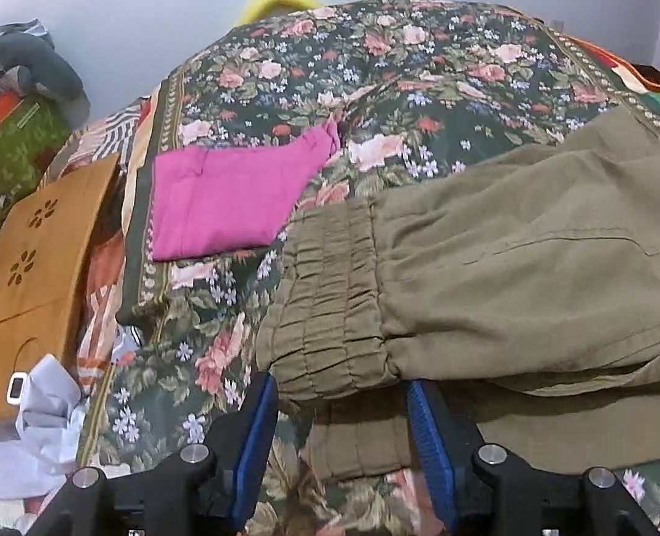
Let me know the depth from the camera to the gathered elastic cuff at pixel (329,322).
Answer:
About 5.6 in from the camera.
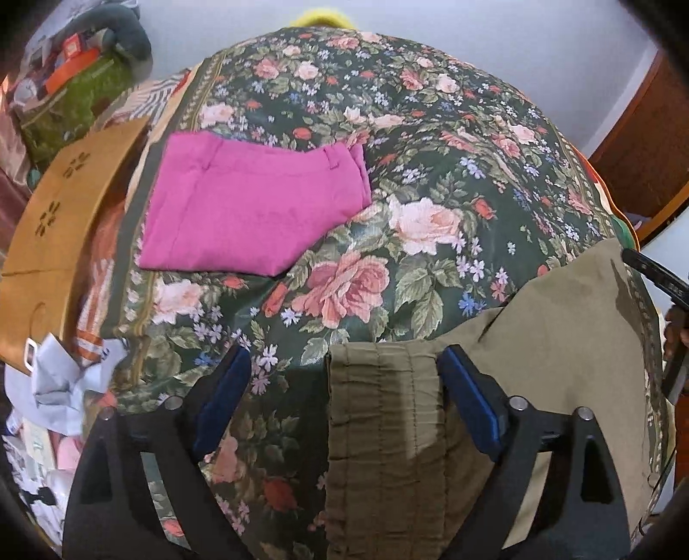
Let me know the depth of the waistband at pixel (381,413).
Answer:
About 3.9 in from the camera.
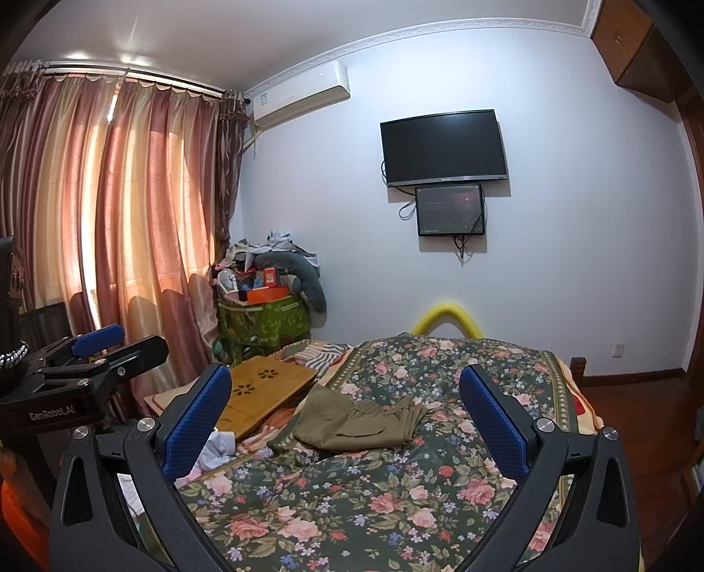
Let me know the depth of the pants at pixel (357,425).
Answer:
About 22.4 in from the camera.
